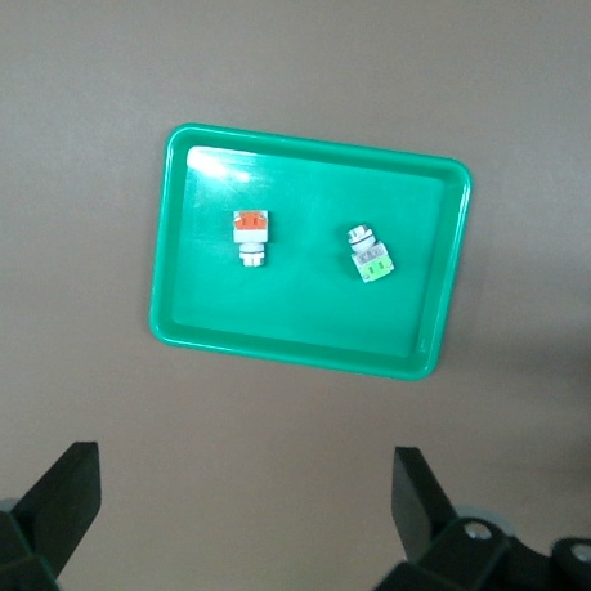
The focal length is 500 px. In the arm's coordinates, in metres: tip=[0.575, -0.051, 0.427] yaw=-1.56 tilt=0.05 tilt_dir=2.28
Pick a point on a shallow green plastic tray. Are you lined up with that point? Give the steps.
Shallow green plastic tray: at (301, 308)
Spot straight below the gripper: (284, 295)
Error right in the image ≈ 0.020 m
Error up in the image ≈ -0.016 m
Image right, in the arm's axes = (cos(yaw), sin(yaw)) = (cos(-1.56), sin(-1.56)) = (0.011, -1.000)
Image up, in the arm's axes = (-sin(yaw), cos(yaw)) = (1.000, 0.011)
Move = error right × image right + error up × image up = 0.020 × (0.011, -1.000) + (-0.016) × (1.000, 0.011) = (-0.016, -0.020) m
Goal = tip + move = (0.575, -0.051) + (-0.016, -0.020) = (0.559, -0.071) m
Length of the move = √((-0.016)² + (-0.020)²) = 0.026 m
Lined up (within 0.02 m)? 0.026 ≥ 0.02, so no
